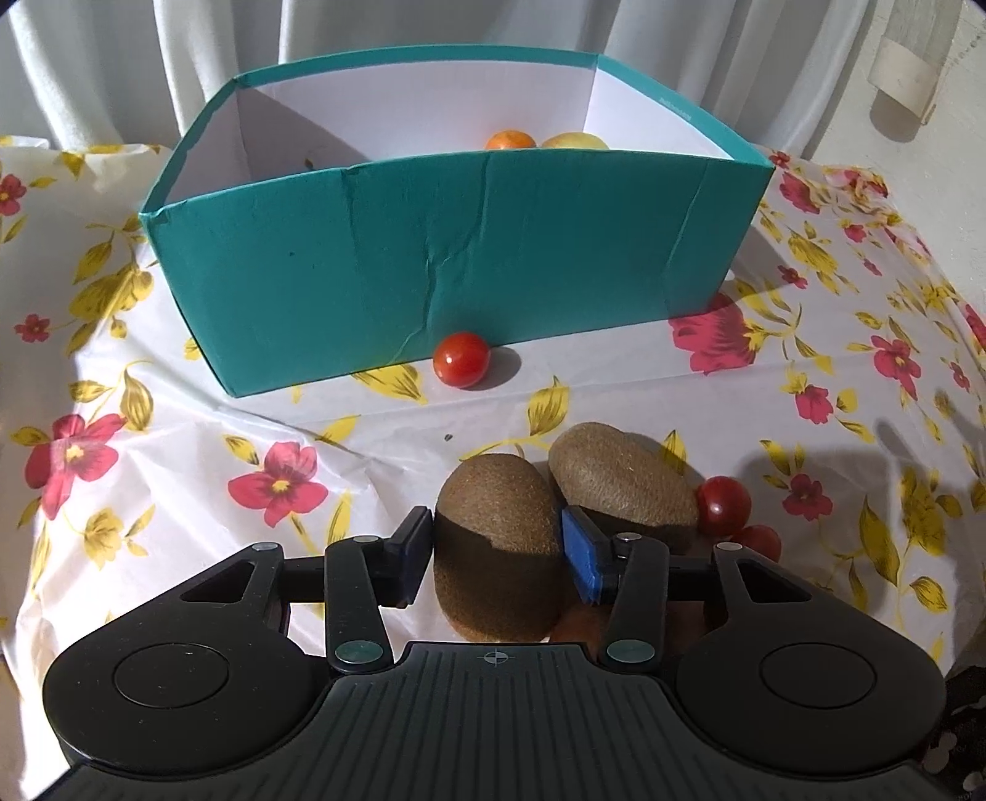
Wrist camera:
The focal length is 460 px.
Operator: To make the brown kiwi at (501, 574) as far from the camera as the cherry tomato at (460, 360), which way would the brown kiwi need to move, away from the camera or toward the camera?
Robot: away from the camera
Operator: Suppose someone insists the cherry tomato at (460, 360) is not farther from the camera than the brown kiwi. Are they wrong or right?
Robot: wrong
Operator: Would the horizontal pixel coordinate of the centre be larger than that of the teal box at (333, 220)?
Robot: yes
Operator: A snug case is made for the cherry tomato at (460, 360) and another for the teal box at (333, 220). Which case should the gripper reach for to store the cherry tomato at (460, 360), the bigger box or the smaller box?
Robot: the smaller box
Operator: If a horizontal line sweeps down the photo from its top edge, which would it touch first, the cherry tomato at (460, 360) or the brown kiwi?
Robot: the cherry tomato
